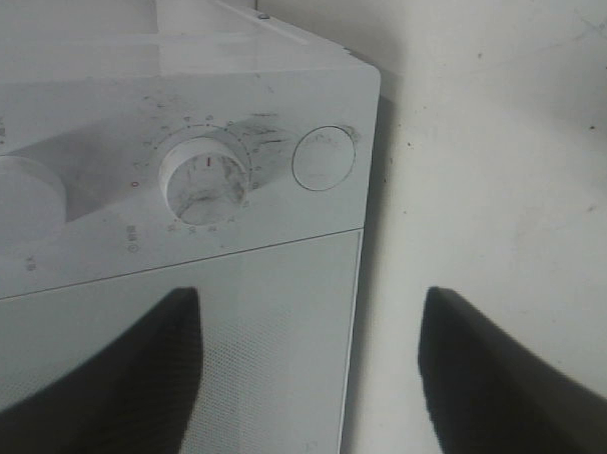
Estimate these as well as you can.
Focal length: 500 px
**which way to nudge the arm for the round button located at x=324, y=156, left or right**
right

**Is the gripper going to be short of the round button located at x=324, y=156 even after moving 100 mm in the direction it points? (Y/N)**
Y

